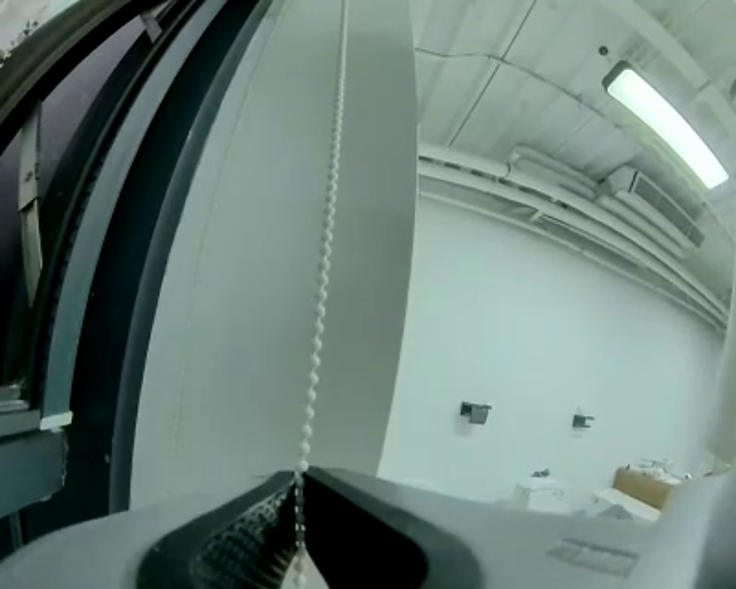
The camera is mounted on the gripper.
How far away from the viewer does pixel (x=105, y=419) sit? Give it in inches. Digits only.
5.6
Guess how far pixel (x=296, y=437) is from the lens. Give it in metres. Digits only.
0.209
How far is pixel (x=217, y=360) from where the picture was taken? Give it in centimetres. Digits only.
20.8
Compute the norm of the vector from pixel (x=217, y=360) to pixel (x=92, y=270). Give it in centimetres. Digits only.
13.1
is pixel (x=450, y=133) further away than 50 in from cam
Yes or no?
yes
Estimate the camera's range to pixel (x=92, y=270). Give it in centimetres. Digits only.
14.9
